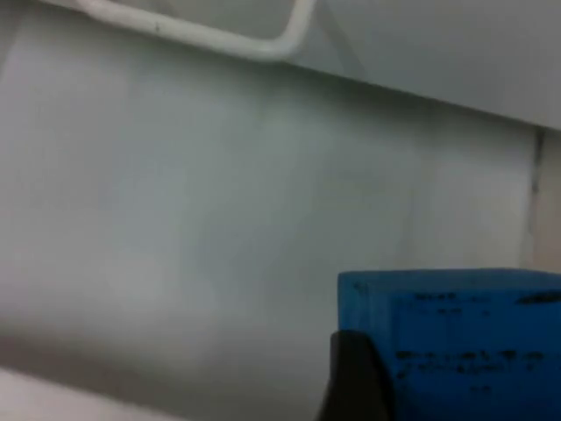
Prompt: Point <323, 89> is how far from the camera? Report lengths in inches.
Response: 11.7 in

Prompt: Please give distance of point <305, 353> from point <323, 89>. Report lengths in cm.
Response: 14.4 cm

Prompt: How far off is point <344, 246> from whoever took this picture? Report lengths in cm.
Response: 27.4 cm

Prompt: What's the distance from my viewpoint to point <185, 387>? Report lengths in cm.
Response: 24.8 cm

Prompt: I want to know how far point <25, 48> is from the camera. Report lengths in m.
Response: 0.299 m

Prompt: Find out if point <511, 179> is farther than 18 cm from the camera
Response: Yes

